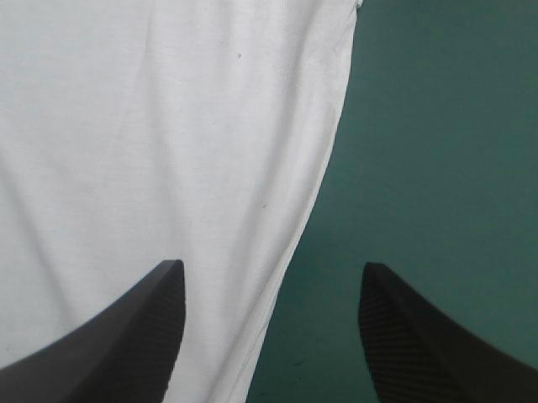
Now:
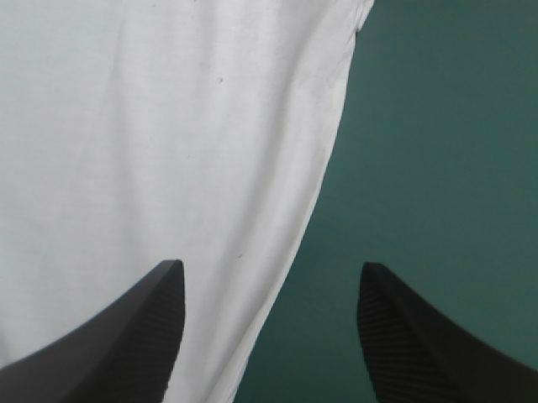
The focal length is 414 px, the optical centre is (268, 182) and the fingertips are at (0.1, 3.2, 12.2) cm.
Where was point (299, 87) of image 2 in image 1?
[309, 56]
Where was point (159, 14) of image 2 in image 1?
[183, 2]
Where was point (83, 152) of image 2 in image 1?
[122, 123]
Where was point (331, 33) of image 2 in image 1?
[334, 7]
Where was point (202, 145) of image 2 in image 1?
[225, 113]
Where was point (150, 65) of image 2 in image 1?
[177, 45]
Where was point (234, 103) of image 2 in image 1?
[252, 75]
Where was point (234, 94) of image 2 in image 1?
[251, 67]
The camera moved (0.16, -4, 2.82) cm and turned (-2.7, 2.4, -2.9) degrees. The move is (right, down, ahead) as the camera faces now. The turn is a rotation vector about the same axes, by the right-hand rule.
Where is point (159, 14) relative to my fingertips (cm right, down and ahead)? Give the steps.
Match in image 1: (183, 2)
Lens distortion: small
With the camera's turn undone = (183, 2) rotated by (2.7, -2.4, 2.9) degrees = (173, -28)
Shift in y = -28 - 14 = -42 px
Pixels from centre = -28 - 182 = -210 px
Depth = (focal length * move down - pixels from centre * move ahead) / shift = (414 * (-4) - (-210) * 2.82) / (-42) = (-1656 - (-592.2)) / (-42) = -1063.8 / (-42) = 25.3 cm
Right of the camera: about -6.5 cm
Down from the camera: about -10.1 cm
From the fingertips = (right, down, depth) - fingertips = (-6.5, -10.1, 25.3) - (0.1, 3.2, 12.2) = (-6.6, -13.3, 13.1) cm
Is that point where the fingertips would close? no
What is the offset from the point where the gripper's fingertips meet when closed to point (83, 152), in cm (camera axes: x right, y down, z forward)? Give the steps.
Match in image 1: (122, 123)
Lens distortion: small
With the camera's turn undone = (122, 123) rotated by (2.7, -2.4, 2.9) degrees = (105, 94)
Shift in y = 94 - 152 = -58 px
Pixels from centre = 94 - 182 = -88 px
Depth = (focal length * move down - pixels from centre * move ahead) / shift = (414 * (-4) - (-88) * 2.82) / (-58) = (-1656 - (-248.16)) / (-58) = -1407.84 / (-58) = 24.3 cm
Right of the camera: about -10.7 cm
Down from the camera: about -1.7 cm
From the fingertips = (right, down, depth) - fingertips = (-10.7, -1.7, 24.3) - (0.1, 3.2, 12.2) = (-10.8, -4.9, 12.1) cm
Is that point where the fingertips would close? no
